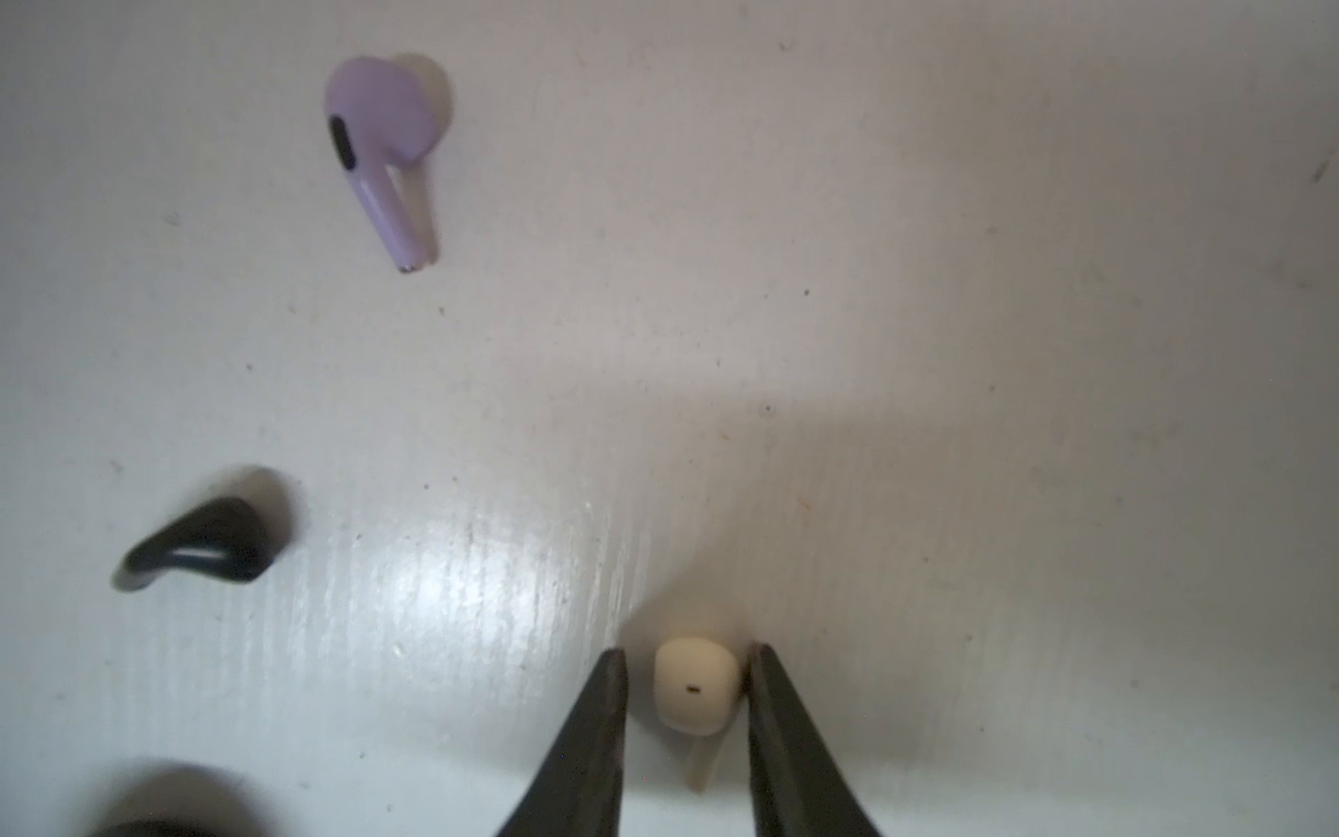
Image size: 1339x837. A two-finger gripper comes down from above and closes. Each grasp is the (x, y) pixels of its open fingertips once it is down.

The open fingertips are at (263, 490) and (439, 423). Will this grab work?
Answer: No

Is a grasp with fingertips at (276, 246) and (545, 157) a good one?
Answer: Yes

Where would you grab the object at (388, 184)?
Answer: [[264, 188], [530, 144]]

